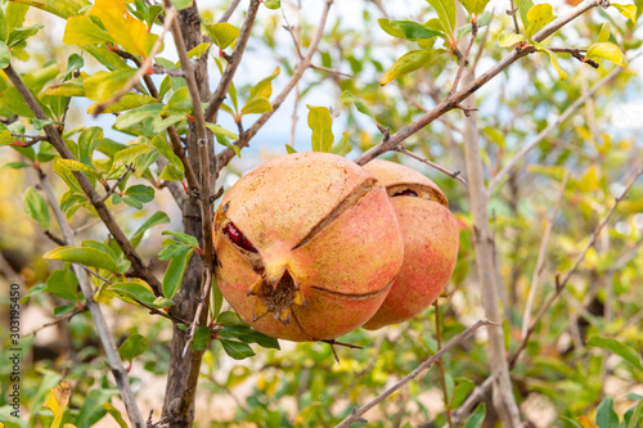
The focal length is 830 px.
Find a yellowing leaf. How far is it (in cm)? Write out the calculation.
Position in the image: (410, 63)
Edge pixels: (380, 81), (441, 49)
Span in the image = √((441 − 380)² + (81 − 49)²) = 69 px
Physical span ≈ 3.6 cm
Distance = focal length × physical span / span in the image = 830 × 3.6 / 69 = 43.3 cm
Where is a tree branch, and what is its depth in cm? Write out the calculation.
Position in the image: (86, 185)
Edge pixels: (7, 67), (158, 293)
Span in the image = √((158 − 7)² + (293 − 67)²) = 272 px
Physical span ≈ 13.9 cm
Distance = focal length × physical span / span in the image = 830 × 13.9 / 272 = 42.4 cm
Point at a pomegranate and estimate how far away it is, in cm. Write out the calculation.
Position in the image: (306, 247)
Edge pixels: (248, 321), (364, 170)
Span in the image = √((364 − 248)² + (321 − 170)²) = 190 px
Physical span ≈ 8.7 cm
Distance = focal length × physical span / span in the image = 830 × 8.7 / 190 = 38.0 cm
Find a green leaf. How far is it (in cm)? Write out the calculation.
Position in the image: (82, 257)
Edge pixels: (43, 255), (117, 266)
Span in the image = √((117 − 43)² + (266 − 255)²) = 75 px
Physical span ≈ 3.9 cm
Distance = focal length × physical span / span in the image = 830 × 3.9 / 75 = 43.2 cm
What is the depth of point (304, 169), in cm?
38.5
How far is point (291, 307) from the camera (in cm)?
38.1
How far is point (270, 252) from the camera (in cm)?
36.8
